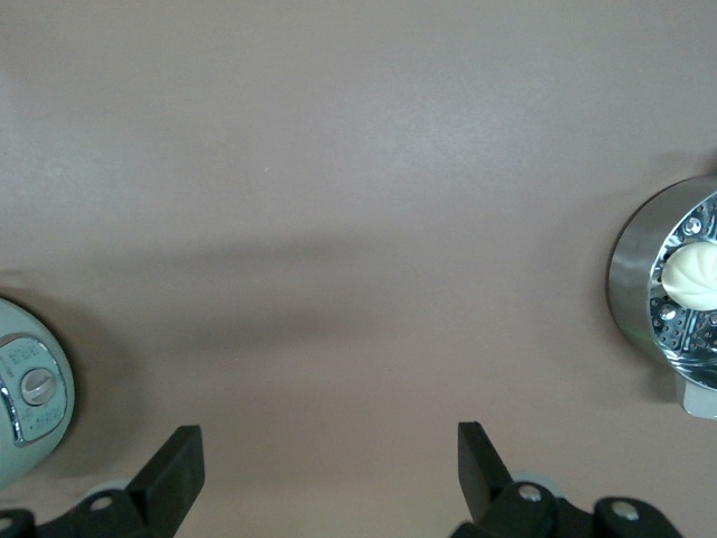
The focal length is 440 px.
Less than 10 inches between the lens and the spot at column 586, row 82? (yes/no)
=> no
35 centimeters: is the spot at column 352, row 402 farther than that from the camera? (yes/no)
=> yes
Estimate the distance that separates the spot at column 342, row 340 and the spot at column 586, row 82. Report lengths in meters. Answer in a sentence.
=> Measured point to point, the spot at column 342, row 340 and the spot at column 586, row 82 are 0.408 meters apart.
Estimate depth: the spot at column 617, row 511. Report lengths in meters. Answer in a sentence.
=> The estimated depth of the spot at column 617, row 511 from the camera is 0.095 meters.
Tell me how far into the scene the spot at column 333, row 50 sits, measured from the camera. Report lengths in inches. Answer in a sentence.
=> From the viewpoint of this photo, the spot at column 333, row 50 is 18.7 inches away.
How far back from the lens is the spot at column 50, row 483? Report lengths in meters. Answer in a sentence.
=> Along the camera's viewing axis, the spot at column 50, row 483 is 0.594 meters out.
